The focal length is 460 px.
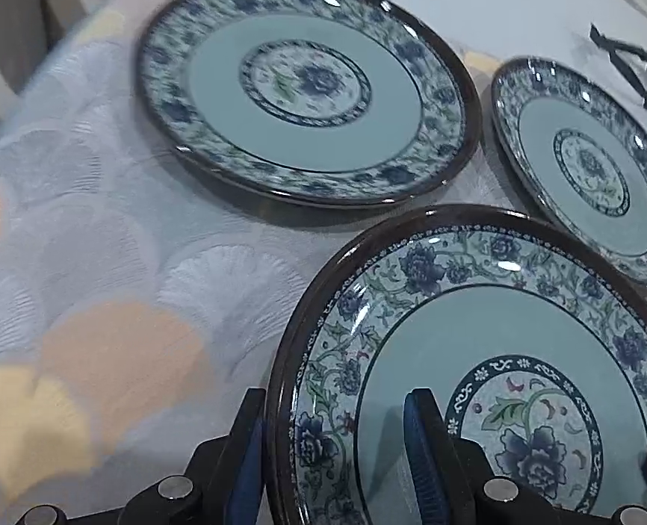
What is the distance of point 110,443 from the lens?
12.6 cm

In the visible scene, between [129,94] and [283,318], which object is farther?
[129,94]

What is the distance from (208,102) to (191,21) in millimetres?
60

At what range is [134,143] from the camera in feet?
0.588

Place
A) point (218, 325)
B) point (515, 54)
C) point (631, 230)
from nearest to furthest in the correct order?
point (218, 325), point (631, 230), point (515, 54)

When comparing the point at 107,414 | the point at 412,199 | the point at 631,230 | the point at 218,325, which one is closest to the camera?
the point at 107,414

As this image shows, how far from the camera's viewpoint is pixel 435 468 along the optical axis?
3.30 inches

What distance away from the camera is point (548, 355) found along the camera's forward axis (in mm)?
151

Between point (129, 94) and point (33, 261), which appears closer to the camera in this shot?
point (33, 261)

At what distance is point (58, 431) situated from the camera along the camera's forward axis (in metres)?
0.122

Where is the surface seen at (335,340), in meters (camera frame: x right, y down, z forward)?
(0.003, 0.022, 0.129)

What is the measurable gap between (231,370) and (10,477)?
0.283 feet

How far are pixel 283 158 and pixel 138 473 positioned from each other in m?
0.136

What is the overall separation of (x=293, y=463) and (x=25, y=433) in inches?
3.59

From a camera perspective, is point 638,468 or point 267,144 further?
point 267,144

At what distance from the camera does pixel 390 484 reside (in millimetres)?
118

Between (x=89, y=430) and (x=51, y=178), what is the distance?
0.331ft

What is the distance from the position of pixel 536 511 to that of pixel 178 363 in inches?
4.60

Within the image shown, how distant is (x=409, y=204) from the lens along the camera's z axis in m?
0.199

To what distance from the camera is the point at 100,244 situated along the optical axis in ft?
0.509

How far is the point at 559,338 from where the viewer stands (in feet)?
0.509

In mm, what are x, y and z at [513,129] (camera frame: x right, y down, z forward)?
(110, -79, 244)

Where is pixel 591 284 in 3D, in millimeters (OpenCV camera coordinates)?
(109, 8, 164)
